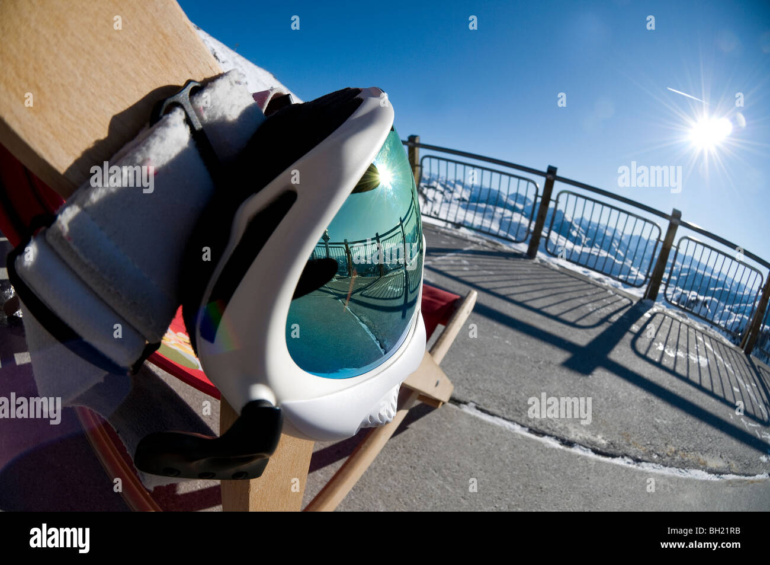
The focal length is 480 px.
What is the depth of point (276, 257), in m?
0.215
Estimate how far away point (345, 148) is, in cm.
21.4
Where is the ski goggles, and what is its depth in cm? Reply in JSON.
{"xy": [243, 269], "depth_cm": 22.5}
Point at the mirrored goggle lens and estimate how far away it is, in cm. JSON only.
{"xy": [361, 275], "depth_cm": 24.5}
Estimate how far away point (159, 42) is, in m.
0.238
